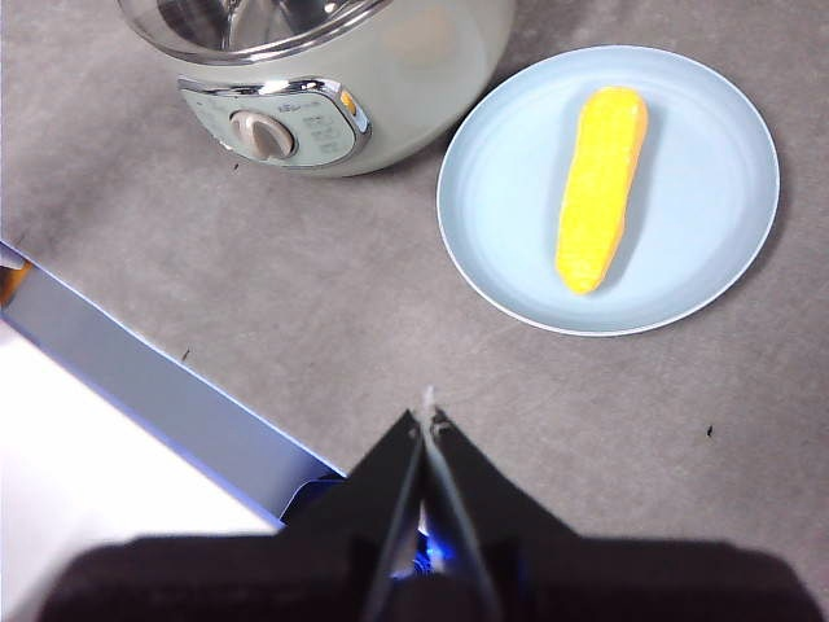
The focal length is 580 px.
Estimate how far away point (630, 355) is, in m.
0.342
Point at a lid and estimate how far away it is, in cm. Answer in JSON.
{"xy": [197, 31], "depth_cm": 39.1}
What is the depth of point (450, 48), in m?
0.352
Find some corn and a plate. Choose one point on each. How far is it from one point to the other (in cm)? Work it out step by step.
Corn: at (614, 113), depth ≈ 35.2 cm
Plate: at (706, 184), depth ≈ 36.0 cm
Difference in the image plane ≈ 7.2 cm
Depth difference = 36.0 - 35.2 = 0.8 cm
Straight-line distance = √(difference in the image plane² + depth difference²) = √(7.2² + 0.8²) = 7.2 cm
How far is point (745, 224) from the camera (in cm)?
33.9
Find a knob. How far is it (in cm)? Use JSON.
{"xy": [261, 132], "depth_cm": 35.6}
